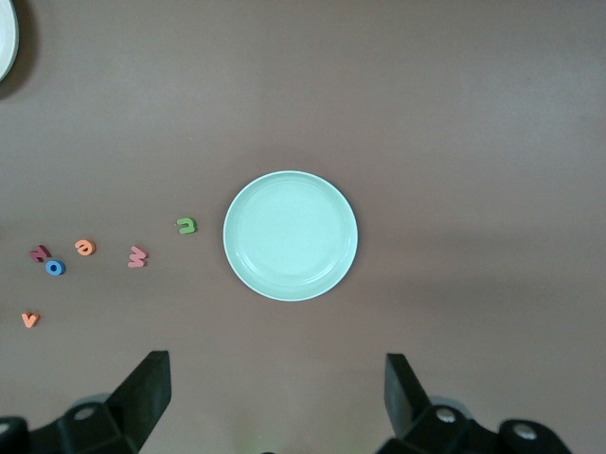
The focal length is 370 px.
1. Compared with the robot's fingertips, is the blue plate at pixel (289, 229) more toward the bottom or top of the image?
Top
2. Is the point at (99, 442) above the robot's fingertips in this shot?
No
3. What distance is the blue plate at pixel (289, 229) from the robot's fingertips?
Approx. 398 millimetres
